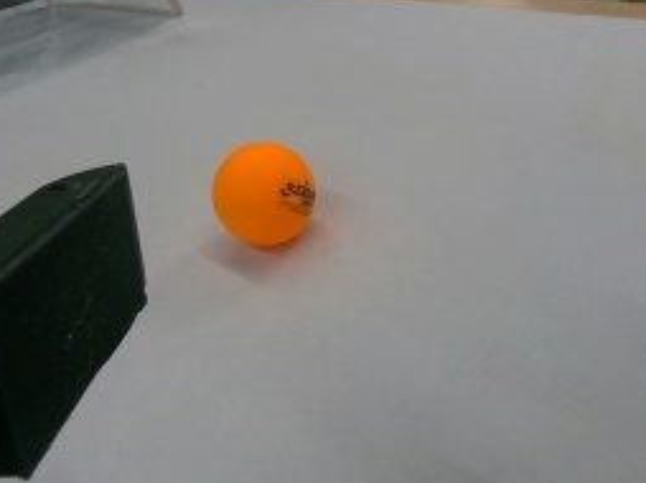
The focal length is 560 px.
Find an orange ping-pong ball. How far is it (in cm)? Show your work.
Pixel: (263, 179)
Endpoints: (212, 194), (314, 194)
Size in the image = 314 - 212 = 102 px
Real size ~ 3.9 cm
Distance from the camera = focal length * real size / size in the image = 560 * 3.9 / 102 = 21.4 cm
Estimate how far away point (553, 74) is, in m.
0.32
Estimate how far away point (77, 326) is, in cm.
7.3
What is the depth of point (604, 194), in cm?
22.4
